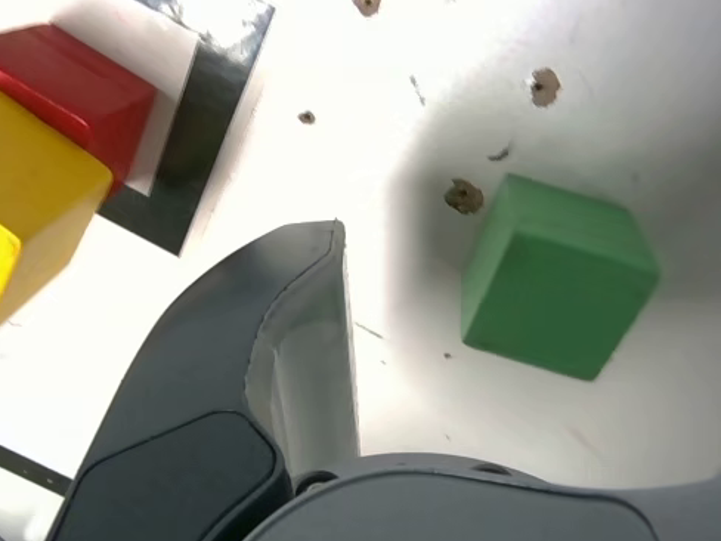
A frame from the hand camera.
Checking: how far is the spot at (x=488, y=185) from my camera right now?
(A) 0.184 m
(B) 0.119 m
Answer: A
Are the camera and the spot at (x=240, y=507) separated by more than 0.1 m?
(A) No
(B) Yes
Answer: A
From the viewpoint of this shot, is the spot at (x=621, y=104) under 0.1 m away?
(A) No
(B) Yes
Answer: A
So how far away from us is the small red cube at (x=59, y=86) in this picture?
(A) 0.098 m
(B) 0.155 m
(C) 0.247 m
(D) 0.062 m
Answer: B
